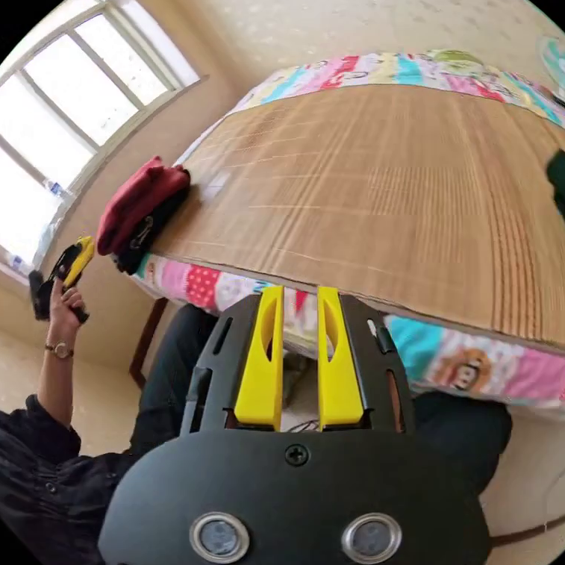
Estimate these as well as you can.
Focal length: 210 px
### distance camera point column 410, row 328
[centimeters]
20.8 cm.

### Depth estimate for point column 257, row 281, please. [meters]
0.319 m or so.

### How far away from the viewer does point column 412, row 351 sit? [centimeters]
About 19.9 cm.

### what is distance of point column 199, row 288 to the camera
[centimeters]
Estimated at 37.6 cm.

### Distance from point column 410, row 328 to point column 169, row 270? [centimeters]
roughly 48.1 cm

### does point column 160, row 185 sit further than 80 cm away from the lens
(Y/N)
N

